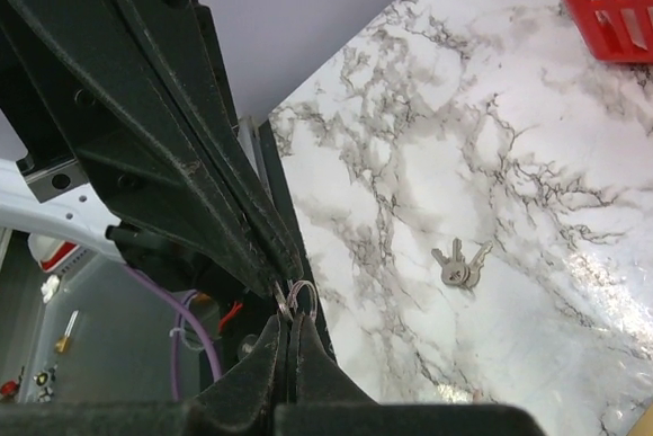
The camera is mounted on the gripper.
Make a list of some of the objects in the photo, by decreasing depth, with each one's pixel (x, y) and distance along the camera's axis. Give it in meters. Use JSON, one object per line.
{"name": "brass padlock", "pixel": [62, 345], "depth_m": 0.711}
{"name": "silver key", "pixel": [455, 272], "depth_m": 0.327}
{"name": "silver key", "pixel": [475, 265], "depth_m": 0.323}

